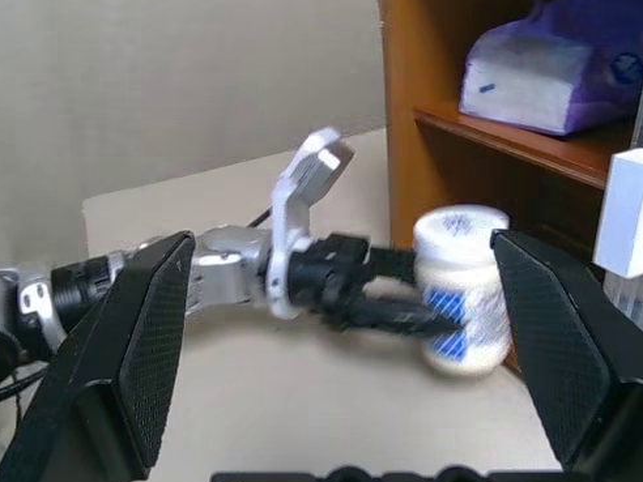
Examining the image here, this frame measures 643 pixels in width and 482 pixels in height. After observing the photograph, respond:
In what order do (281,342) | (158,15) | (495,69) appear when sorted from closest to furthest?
(495,69)
(281,342)
(158,15)

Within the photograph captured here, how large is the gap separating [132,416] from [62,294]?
287 millimetres

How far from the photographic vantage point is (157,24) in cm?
83.7

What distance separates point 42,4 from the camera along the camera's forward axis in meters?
0.766

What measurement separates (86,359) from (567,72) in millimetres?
295

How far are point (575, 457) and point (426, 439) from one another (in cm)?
25.9

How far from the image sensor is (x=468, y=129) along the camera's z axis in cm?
33.2

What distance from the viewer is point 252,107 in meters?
0.966

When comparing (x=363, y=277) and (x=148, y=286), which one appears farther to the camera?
(x=363, y=277)

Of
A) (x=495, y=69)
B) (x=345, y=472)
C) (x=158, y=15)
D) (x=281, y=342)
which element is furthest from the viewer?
(x=158, y=15)

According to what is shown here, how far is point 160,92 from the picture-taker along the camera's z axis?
0.889 metres

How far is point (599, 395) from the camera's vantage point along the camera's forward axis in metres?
0.072

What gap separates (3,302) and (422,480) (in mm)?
324

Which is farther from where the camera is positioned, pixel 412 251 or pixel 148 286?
pixel 412 251

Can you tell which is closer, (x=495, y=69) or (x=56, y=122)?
(x=495, y=69)

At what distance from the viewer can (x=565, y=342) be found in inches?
3.20

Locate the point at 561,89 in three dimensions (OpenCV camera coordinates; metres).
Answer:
(0.135, -0.085, 0.288)

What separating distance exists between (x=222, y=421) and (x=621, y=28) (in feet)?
1.112

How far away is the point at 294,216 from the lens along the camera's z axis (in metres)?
0.336

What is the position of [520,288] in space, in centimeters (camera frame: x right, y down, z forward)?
(3.8, 0.9, 9.9)

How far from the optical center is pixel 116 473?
0.076 metres

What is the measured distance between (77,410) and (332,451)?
27.5 cm

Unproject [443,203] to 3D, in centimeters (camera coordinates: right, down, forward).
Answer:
(9.9, -3.1, 42.1)
